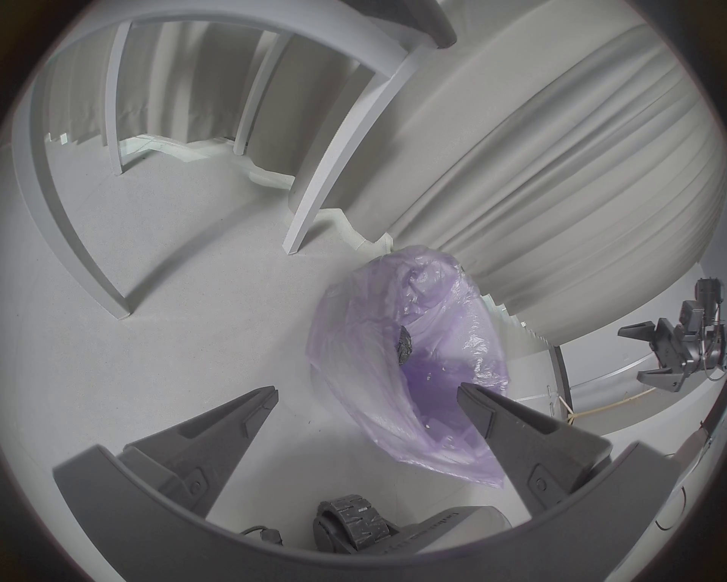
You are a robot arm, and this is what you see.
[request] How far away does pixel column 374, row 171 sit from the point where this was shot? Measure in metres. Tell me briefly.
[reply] Looks like 0.418 m.
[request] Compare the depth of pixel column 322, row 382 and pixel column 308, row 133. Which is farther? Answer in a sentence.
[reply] Pixel column 308, row 133 is the more distant one.
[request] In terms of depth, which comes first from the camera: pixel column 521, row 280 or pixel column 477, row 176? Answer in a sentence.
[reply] Pixel column 477, row 176 is in front.
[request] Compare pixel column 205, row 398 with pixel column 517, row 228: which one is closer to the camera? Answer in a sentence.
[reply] The nearer one is pixel column 205, row 398.
